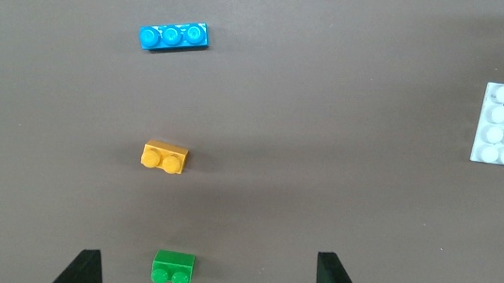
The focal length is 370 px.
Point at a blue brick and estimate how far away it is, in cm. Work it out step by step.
Location: (180, 37)
Edges: (139, 39), (207, 34)
Size in pixels = sqrt((207 - 139)^2 + (39 - 34)^2) = 68 px
True size ≈ 9.3 cm
Distance from the camera = focal length * true size / size in pixels = 370 * 9.3 / 68 = 50.6 cm
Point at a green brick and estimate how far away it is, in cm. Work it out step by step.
Location: (173, 267)
Edges: (152, 265), (192, 272)
Size in pixels = sqrt((192 - 152)^2 + (272 - 265)^2) = 41 px
True size ≈ 6.3 cm
Distance from the camera = focal length * true size / size in pixels = 370 * 6.3 / 41 = 56.9 cm
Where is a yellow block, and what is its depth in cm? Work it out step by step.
Location: (163, 155)
Edges: (144, 151), (183, 162)
Size in pixels = sqrt((183 - 144)^2 + (162 - 151)^2) = 41 px
True size ≈ 6.0 cm
Distance from the camera = focal length * true size / size in pixels = 370 * 6.0 / 41 = 54.1 cm
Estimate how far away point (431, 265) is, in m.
0.613
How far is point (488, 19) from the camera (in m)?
0.551
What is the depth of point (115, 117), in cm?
57.0
